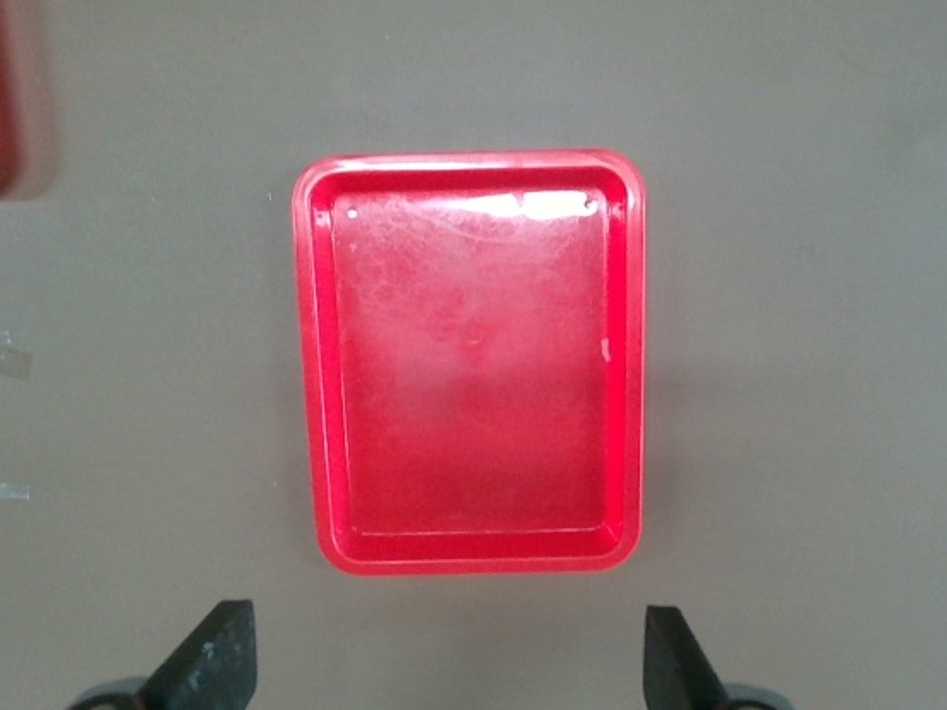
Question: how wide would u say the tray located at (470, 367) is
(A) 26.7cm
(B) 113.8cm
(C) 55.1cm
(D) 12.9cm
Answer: A

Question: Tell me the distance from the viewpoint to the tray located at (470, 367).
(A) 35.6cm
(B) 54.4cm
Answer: B

